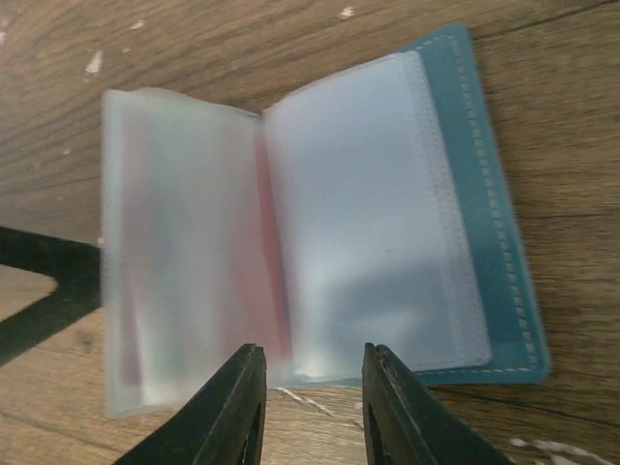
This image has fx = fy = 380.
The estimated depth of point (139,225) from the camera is 10.6cm.
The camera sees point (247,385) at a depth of 7.7cm.
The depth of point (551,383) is 9.9cm.
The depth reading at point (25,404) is 21.2cm.
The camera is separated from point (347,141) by 12.3cm.
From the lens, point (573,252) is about 10.2cm away.
